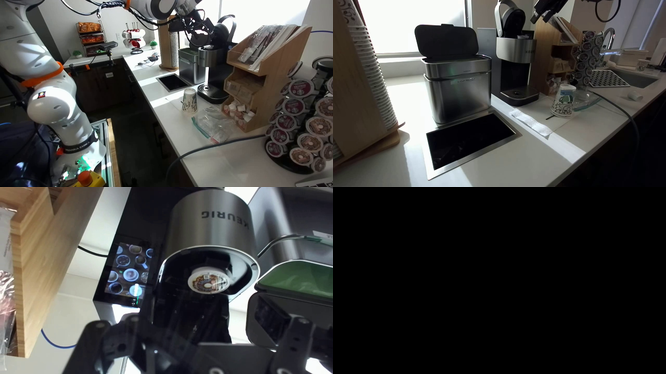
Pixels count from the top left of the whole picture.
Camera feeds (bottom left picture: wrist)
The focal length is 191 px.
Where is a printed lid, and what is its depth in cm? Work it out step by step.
Pixel: (209, 280)
Edges: (188, 277), (230, 283)
Size in pixels = sqrt((230 - 188)^2 + (283 - 277)^2) = 42 px
Physical size: about 5.0 cm
Depth = focal length * physical size / size in pixels = 191 * 5.0 / 42 = 22.7 cm
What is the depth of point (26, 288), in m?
0.194
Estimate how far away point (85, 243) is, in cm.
68.0
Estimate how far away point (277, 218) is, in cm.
36.1
